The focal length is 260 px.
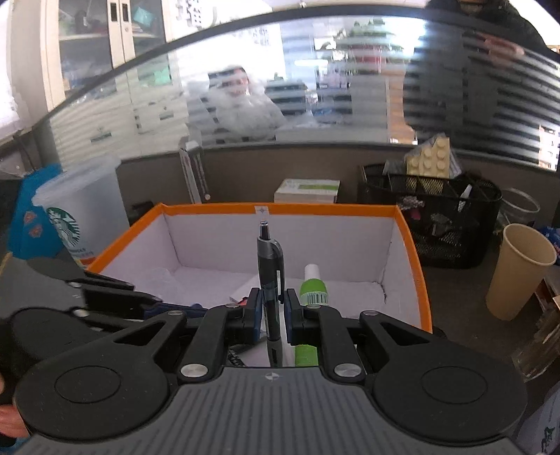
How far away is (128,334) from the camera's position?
0.07 meters

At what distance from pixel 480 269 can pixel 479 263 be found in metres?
0.01

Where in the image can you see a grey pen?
[270,270]

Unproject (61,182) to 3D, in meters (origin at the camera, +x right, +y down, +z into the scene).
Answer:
(-0.357, -0.085, 0.337)

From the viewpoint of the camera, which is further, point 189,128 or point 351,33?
point 189,128

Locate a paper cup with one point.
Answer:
(522, 270)

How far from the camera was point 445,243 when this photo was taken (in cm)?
28.9

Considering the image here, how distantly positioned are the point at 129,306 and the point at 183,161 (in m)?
0.33

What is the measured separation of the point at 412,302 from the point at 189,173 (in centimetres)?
37.9

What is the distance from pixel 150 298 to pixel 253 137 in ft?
1.09

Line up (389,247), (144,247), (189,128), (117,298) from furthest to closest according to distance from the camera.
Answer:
(189,128), (144,247), (389,247), (117,298)

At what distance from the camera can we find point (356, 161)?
1.228ft

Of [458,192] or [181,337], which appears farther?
[458,192]

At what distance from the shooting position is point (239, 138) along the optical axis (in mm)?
427

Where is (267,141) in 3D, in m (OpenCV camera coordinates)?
(-0.004, -0.150, 0.414)

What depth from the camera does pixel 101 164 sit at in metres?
0.31

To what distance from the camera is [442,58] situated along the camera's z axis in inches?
9.74

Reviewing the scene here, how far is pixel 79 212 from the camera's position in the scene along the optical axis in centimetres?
29.3

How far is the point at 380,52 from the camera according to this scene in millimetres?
279
